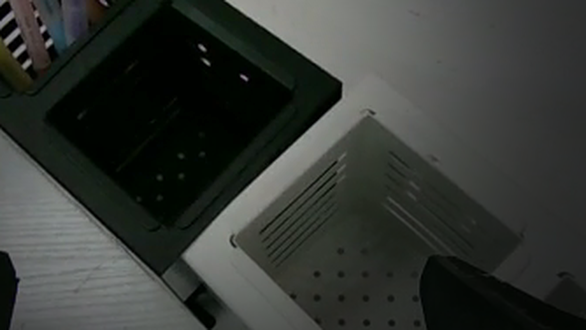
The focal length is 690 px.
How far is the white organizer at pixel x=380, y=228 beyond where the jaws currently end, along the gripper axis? 0.131 m
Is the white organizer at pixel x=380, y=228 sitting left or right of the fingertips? right
